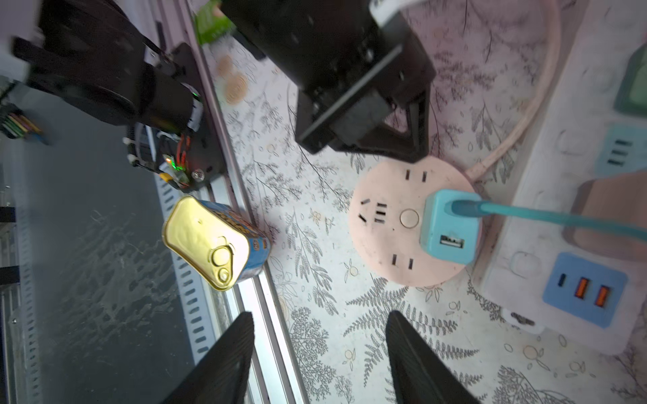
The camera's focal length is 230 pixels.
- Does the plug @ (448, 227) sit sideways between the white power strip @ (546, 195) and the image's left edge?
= yes
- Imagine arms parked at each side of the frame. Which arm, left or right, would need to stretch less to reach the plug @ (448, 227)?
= right
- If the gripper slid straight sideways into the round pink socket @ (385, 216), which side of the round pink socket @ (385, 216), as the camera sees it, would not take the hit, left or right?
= right
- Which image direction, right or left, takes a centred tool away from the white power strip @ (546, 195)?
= left
